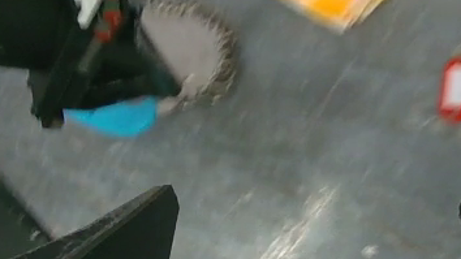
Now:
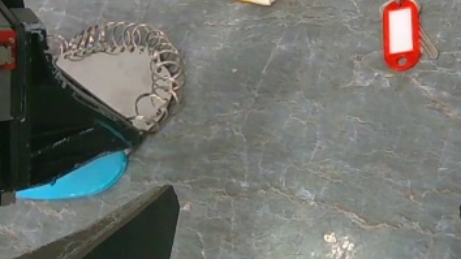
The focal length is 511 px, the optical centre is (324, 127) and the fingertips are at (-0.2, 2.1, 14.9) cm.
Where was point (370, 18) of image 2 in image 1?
[434, 66]
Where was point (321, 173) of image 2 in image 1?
[370, 194]
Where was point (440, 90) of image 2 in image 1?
out of view
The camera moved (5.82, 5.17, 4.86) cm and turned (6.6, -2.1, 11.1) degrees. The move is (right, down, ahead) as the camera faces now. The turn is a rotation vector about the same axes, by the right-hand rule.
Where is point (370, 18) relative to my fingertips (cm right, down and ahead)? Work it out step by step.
Same point in image 1: (434, 66)
Lens distortion: small
Corrected for the turn = (434, 66) rotated by (-6.6, 2.1, -11.1) degrees = (444, 103)
Disparity in y = 103 - 18 = 85 px
Pixels from centre = 103 - 127 = -24 px
Depth = (focal length · move down - pixels from centre · move ahead) / disparity = (511 · 5.17 - (-24) · 4.86) / 85 = (2641.87 - (-116.64)) / 85 = 2758.51 / 85 = 32.5 cm
Right of the camera = (x - centre x) · depth / focal length = (370 - 324) · 32.5 / 511 = 2.9 cm
Down from the camera = (y - centre y) · depth / focal length = (18 - 127) · 32.5 / 511 = -6.9 cm
From the fingertips = (right, down, depth) - fingertips = (2.9, -6.9, 32.5) - (-0.2, 2.1, 14.9) = (3.1, -9.0, 17.6) cm
Between the fingers? no
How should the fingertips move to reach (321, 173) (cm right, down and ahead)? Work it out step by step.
Same point in image 1: (370, 194)
Lens distortion: small
Corrected for the turn = (370, 194) rotated by (-6.6, 2.1, -11.1) degrees = (408, 243)
Disparity in x = 408 - 321 = 87 px
Pixels from centre = 408 - 324 = 84 px
Depth = (focal length · move right - pixels from centre · move ahead) / disparity = (511 · 5.82 - 84 · 4.86) / 87 = (2974.02 - 408.24) / 87 = 2565.78 / 87 = 29.5 cm
Right of the camera = (x - centre x) · depth / focal length = (321 - 324) · 29.5 / 511 = -0.2 cm
Down from the camera = (y - centre y) · depth / focal length = (173 - 127) · 29.5 / 511 = 2.7 cm
From the fingertips = (right, down, depth) - fingertips = (-0.2, 2.7, 29.5) - (-0.2, 2.1, 14.9) = (0.0, 0.6, 14.6) cm
Between the fingers? no
